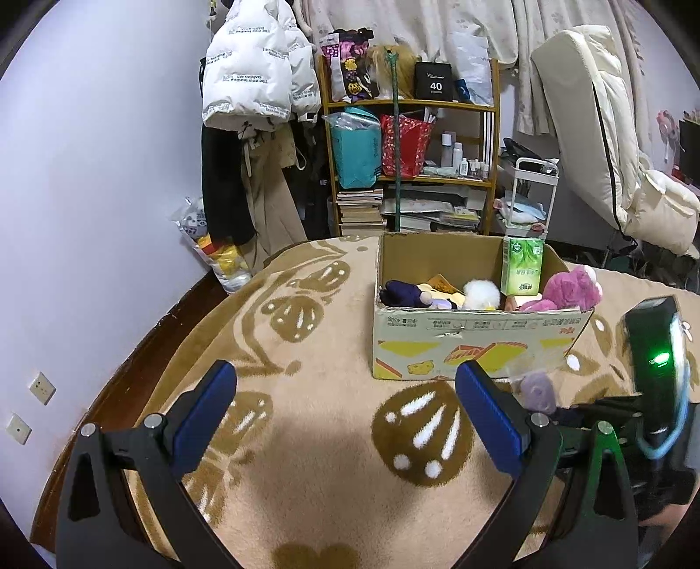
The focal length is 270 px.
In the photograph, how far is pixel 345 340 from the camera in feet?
1.154

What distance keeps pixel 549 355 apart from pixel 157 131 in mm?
1301

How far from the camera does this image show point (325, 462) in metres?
0.220

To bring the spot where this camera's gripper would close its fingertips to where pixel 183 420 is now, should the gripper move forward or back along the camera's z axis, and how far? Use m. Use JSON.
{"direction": "back", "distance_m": 0.068}

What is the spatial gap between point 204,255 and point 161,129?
1.901ft

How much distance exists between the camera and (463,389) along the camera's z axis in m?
0.098

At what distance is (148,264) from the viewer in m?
0.859

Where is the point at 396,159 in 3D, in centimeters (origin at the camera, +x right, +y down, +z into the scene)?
(18.7, -46.9, 92.3)

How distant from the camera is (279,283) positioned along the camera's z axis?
491 mm

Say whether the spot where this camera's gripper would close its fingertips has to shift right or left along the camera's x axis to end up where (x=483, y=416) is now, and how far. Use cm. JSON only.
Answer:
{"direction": "right", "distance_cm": 4.8}

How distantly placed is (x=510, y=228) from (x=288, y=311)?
2.965 ft

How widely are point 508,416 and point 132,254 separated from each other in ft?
3.695

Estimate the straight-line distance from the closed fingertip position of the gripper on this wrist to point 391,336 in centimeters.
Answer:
12.0

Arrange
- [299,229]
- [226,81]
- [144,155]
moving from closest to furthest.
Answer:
[226,81] < [144,155] < [299,229]

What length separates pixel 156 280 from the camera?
91.2cm

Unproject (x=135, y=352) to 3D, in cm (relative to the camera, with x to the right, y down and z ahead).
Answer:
(-84.3, 26.6, 81.3)

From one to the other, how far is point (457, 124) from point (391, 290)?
3.969ft

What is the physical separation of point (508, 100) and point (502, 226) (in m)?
0.675

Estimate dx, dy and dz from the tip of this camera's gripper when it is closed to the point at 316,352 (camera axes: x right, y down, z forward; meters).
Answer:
(-0.038, 0.052, 0.207)

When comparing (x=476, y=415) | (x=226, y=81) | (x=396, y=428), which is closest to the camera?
(x=476, y=415)

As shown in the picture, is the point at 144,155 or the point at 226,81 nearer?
the point at 226,81

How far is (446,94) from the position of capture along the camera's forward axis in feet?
2.613

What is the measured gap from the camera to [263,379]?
318 mm

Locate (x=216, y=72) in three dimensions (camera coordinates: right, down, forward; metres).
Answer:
(-0.374, -0.614, 0.526)

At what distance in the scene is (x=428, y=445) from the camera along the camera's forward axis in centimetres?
22.6

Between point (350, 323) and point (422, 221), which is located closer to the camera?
point (350, 323)

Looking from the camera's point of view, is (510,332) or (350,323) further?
(350,323)
